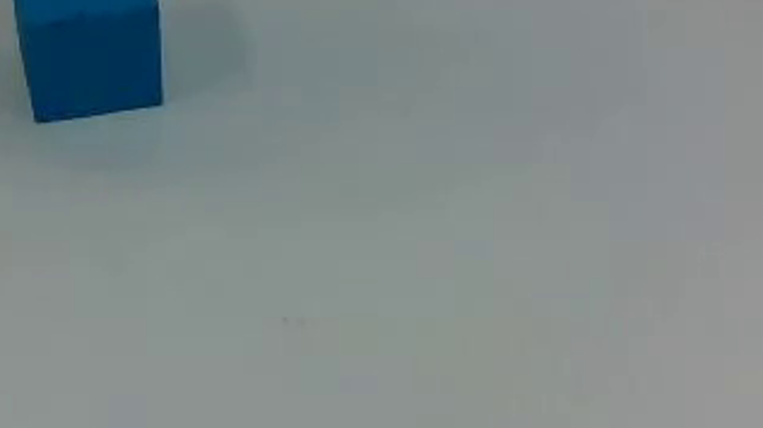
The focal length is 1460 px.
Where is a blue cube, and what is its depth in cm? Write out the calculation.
Location: (85, 1)
Endpoints: (18, 32), (158, 12)
Apparent size = √((158 − 18)² + (32 − 12)²) = 141 px
Physical size ≈ 5.0 cm
Distance from the camera = focal length × physical size ÷ apparent size = 1460 × 5.0 ÷ 141 = 51.8 cm
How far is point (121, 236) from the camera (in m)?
0.511
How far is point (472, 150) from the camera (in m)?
0.537
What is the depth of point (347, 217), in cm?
51.6
